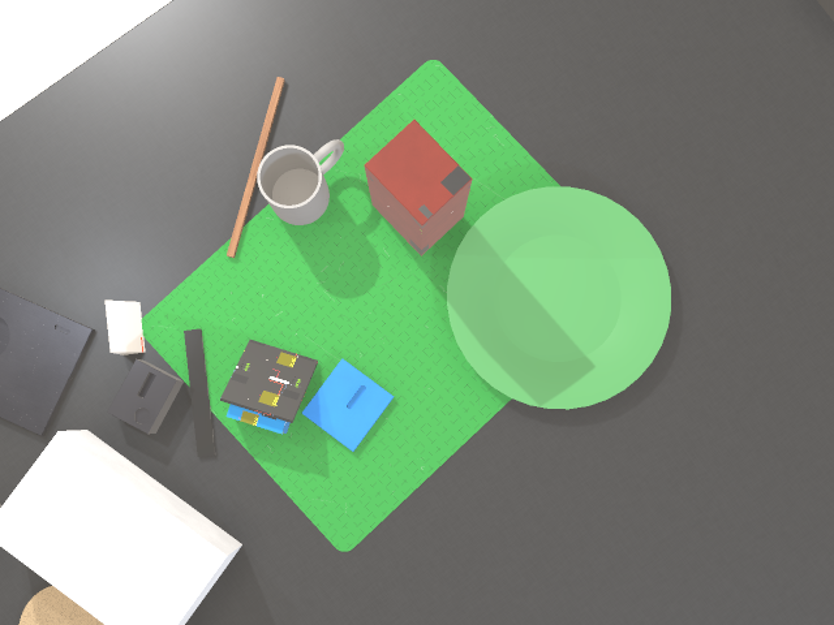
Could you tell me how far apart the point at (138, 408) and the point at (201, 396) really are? 6.8 centimetres.
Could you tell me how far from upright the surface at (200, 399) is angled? 90 degrees.
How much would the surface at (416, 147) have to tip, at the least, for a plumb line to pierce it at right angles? 0 degrees.
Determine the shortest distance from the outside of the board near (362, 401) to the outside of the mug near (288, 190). 15.6 centimetres.
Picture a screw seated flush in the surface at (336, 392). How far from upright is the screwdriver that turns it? 0 degrees.
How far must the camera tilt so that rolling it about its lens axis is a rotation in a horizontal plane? 6 degrees.
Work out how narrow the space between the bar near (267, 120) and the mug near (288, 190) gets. 1.8 centimetres.
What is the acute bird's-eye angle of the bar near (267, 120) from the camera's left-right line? 75 degrees.
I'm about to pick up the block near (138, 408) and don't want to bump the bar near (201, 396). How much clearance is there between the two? 0.7 centimetres.
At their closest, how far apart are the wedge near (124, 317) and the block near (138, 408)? 0.9 centimetres.
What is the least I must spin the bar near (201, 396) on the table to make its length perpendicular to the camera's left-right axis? 8 degrees.
